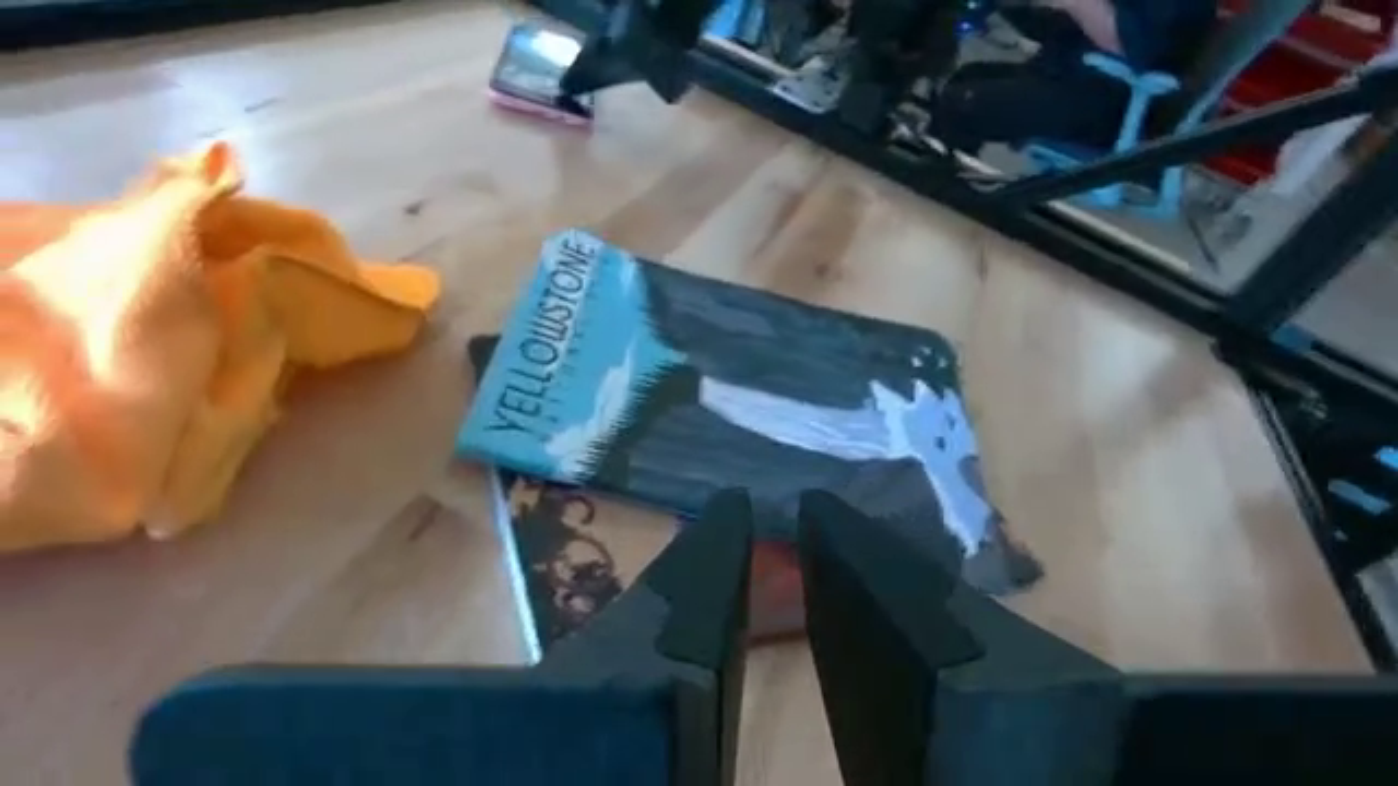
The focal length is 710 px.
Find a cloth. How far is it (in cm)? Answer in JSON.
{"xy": [151, 374], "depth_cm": 18.0}
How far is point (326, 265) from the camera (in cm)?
22.9
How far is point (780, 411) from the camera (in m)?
0.32
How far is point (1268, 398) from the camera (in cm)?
55.3
